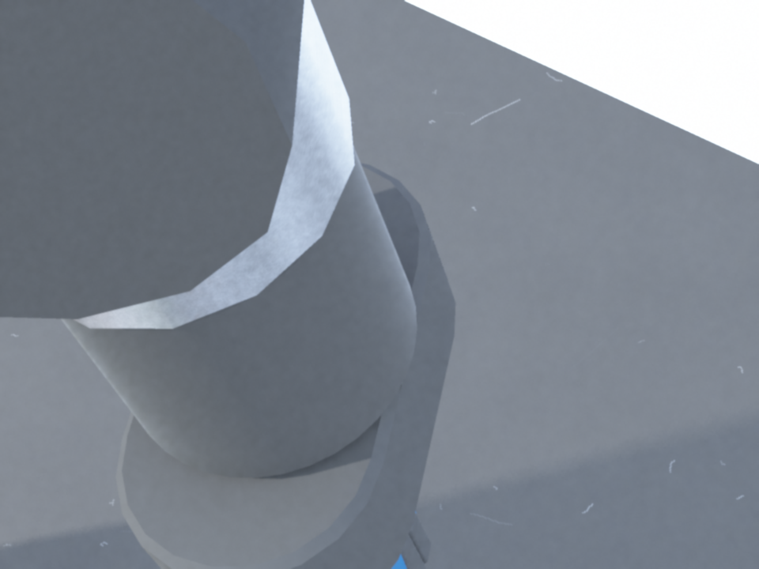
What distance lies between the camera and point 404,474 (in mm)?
331

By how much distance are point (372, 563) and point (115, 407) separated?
0.412 metres

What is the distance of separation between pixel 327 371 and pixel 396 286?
0.084ft

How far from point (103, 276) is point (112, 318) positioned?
0.039m

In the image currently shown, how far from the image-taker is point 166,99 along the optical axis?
19.3cm

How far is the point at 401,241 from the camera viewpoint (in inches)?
13.47

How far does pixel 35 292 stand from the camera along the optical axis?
0.756 ft

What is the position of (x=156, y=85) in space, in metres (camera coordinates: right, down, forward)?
(-0.027, -0.024, 0.191)

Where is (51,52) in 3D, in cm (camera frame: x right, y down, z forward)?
(-3.8, -2.7, 18.7)

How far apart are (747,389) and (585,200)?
0.125 meters

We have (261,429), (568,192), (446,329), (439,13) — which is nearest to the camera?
(261,429)

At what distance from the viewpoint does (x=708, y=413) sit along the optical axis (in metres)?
0.720

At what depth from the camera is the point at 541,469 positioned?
0.704 metres

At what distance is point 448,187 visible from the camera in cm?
78.9

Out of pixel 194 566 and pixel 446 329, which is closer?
pixel 194 566

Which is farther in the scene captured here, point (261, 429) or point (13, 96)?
point (261, 429)

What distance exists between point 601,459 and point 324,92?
0.474 m

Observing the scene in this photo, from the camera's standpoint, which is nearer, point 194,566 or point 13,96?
point 13,96

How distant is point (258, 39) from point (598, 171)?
2.026 feet

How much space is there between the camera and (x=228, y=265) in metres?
0.256

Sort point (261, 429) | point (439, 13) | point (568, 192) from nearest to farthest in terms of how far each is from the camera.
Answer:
point (261, 429), point (568, 192), point (439, 13)

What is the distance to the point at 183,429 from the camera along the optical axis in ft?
0.992

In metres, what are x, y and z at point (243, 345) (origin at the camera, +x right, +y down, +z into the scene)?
(-0.023, 0.011, 0.277)
